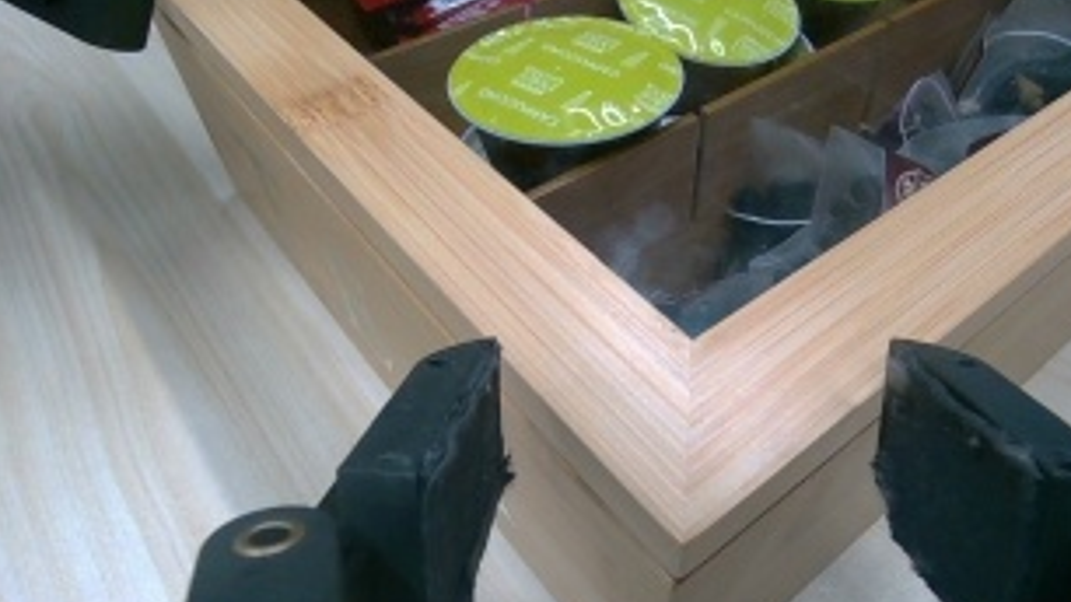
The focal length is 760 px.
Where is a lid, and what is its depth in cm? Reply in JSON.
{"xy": [561, 82], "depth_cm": 16.9}
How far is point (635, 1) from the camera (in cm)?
21.2
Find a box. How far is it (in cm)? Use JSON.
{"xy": [691, 439], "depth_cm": 10.4}
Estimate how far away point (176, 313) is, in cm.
23.4
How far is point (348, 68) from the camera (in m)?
0.16
